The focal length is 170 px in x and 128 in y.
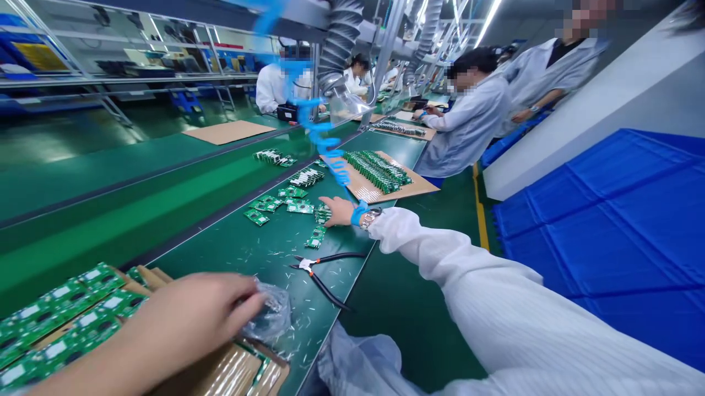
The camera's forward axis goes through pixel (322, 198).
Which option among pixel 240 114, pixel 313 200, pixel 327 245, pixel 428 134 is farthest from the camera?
pixel 240 114

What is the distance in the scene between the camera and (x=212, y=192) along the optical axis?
1.660 feet

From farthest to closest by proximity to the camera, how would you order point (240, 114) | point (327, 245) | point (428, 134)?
point (240, 114) → point (428, 134) → point (327, 245)

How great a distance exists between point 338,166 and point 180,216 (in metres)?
0.524

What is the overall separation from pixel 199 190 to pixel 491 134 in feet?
6.854

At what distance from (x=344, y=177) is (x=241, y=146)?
0.521m

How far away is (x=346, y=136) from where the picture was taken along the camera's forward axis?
1318 millimetres

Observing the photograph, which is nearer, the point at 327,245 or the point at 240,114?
the point at 327,245

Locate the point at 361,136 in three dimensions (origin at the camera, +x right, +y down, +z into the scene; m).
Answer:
(0.322, -0.668, 1.421)

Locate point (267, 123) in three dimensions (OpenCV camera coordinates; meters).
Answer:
(-0.365, -0.664, 1.163)

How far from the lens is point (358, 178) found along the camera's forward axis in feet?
1.973

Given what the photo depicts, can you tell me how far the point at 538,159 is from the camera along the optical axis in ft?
5.317

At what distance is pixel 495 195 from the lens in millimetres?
1812

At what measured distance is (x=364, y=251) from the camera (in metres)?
0.391

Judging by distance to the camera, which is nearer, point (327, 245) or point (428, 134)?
point (327, 245)

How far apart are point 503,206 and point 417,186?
76.05 inches

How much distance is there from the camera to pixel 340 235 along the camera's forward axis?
42.6 centimetres

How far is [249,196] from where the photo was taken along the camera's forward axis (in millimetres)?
500

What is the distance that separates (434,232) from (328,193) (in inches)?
13.01

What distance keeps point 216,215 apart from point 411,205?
5.063ft

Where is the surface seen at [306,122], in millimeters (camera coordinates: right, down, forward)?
(-98, -663, 1138)

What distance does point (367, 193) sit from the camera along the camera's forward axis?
0.548 meters
